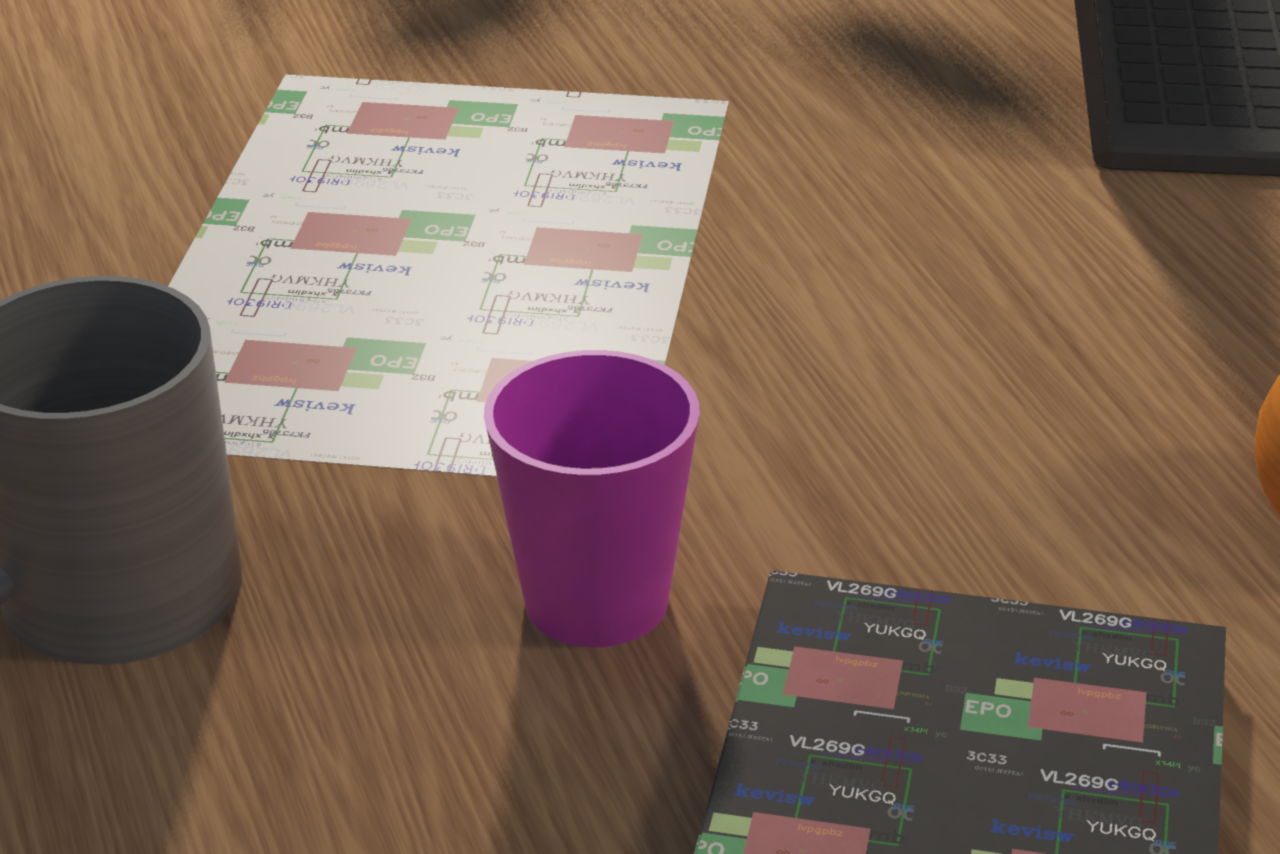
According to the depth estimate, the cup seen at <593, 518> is 79.8 cm from the camera.
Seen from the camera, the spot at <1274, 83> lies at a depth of 113.3 cm.
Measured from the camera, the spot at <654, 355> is 98.2 cm away.
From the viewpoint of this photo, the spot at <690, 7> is 123.0 cm away.
